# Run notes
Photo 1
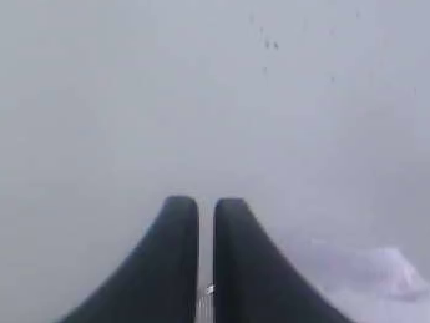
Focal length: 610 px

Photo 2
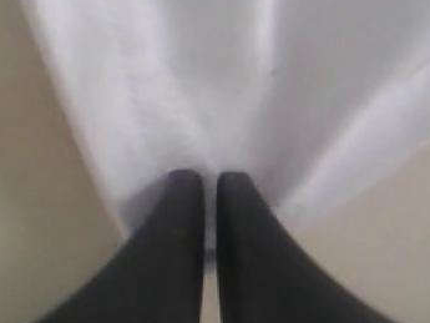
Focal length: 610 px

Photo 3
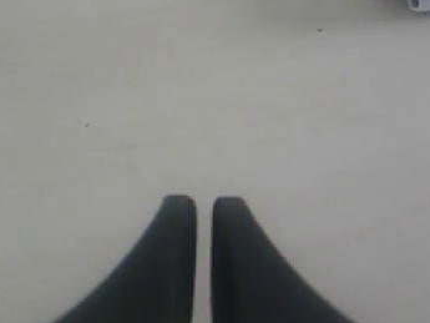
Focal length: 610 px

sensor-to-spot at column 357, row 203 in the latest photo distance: 13 inches
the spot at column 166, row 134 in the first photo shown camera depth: 26 inches
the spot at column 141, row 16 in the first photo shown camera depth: 24 inches
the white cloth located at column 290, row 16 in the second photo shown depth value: 5 inches
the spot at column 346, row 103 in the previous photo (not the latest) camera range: 5 inches
